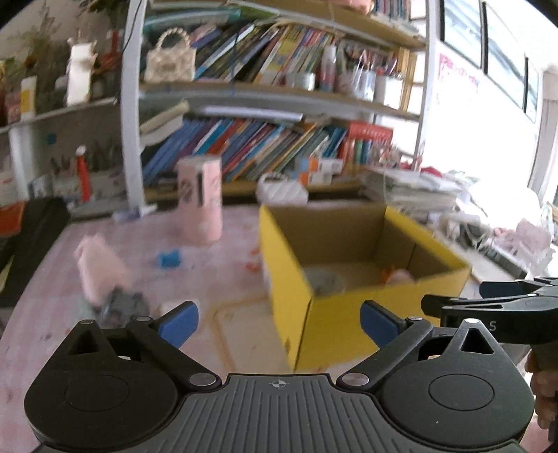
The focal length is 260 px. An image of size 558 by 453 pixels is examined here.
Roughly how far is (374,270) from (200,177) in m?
0.35

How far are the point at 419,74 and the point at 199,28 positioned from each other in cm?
78.9

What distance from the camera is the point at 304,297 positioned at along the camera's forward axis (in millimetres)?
220

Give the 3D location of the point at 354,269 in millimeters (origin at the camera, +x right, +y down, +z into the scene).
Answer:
(135, 53, 461)

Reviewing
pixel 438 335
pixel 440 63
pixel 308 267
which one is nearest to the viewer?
pixel 438 335

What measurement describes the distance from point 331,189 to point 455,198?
402 mm

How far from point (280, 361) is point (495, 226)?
1.78 metres

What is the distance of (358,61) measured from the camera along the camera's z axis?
602mm

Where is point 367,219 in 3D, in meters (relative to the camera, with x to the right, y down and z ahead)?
(0.154, -0.037, 0.441)

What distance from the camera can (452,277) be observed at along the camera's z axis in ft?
0.85

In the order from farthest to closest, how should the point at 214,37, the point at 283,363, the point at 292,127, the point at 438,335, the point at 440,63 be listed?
the point at 440,63 → the point at 292,127 → the point at 214,37 → the point at 283,363 → the point at 438,335

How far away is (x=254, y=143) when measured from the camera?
0.71m

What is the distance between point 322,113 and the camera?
0.84 m

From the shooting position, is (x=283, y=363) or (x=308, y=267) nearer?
(x=283, y=363)

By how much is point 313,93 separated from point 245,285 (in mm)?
543

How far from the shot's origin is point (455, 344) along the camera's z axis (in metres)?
0.07

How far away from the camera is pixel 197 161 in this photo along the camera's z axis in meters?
0.44

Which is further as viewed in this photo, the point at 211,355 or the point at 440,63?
the point at 440,63

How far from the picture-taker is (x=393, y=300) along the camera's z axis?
0.24 meters

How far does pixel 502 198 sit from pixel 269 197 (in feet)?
6.28

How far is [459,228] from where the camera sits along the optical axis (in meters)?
0.58

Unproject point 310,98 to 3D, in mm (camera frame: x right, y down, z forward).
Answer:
(88, -415, 678)

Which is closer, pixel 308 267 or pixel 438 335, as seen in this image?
pixel 438 335
